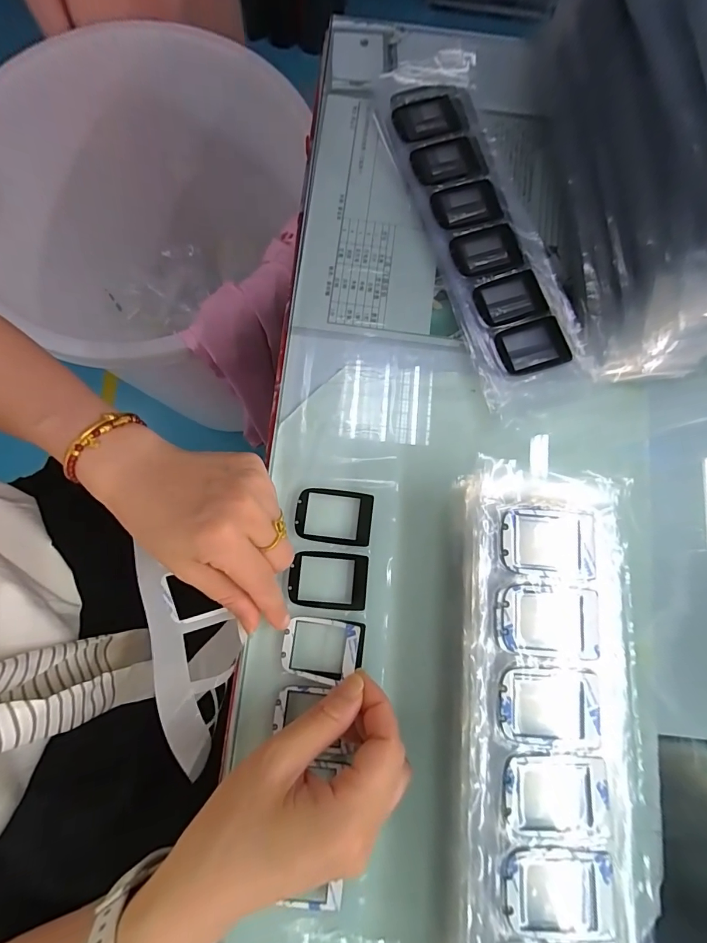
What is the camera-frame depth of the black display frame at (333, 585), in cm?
27.0
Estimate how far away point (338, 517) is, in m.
0.275
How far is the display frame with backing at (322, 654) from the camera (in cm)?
25.4
